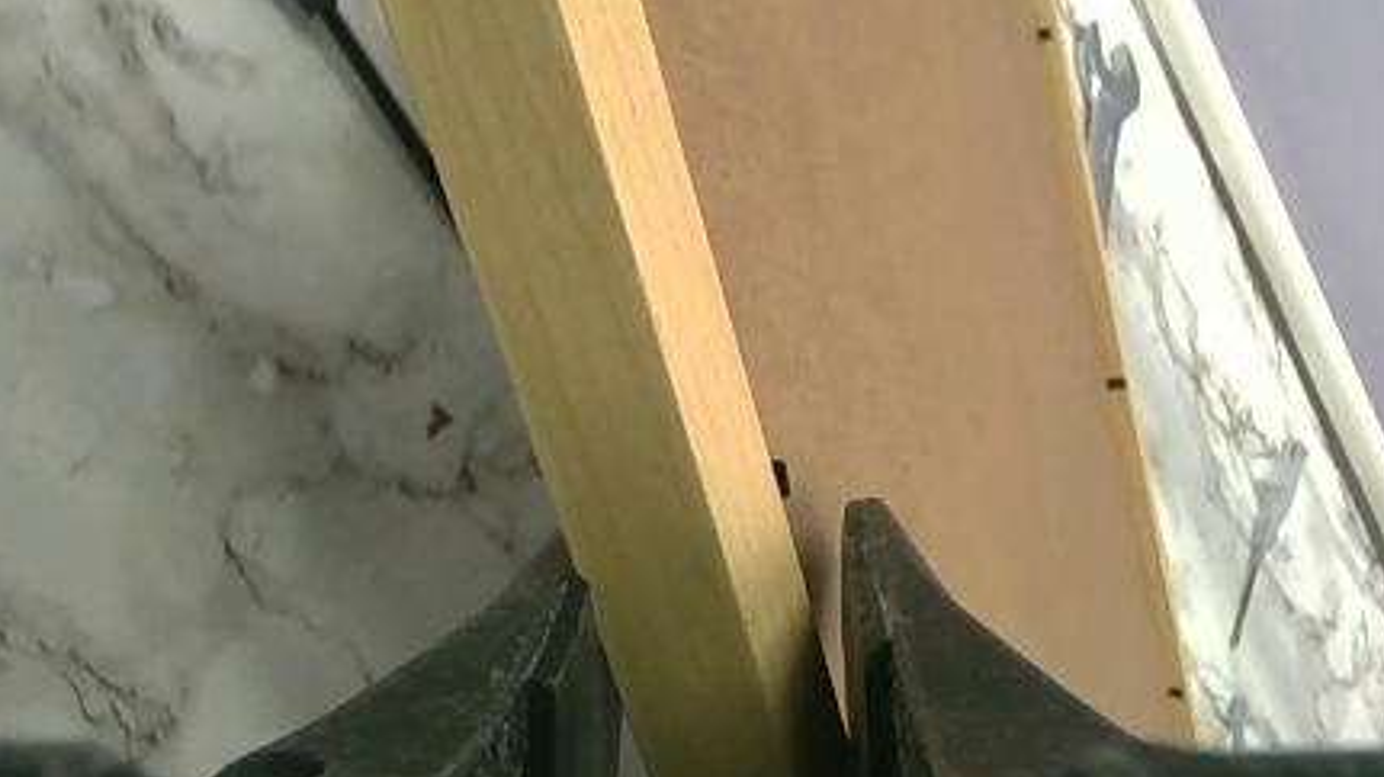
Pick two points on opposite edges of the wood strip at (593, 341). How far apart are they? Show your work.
True size: about 2.0 cm
Opposite edges: (513, 368), (723, 298)
Size in pixels = sqrt((723 - 513)^2 + (368 - 298)^2) = 221 px
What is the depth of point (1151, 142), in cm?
65.3
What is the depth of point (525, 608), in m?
0.108
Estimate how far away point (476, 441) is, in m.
0.326
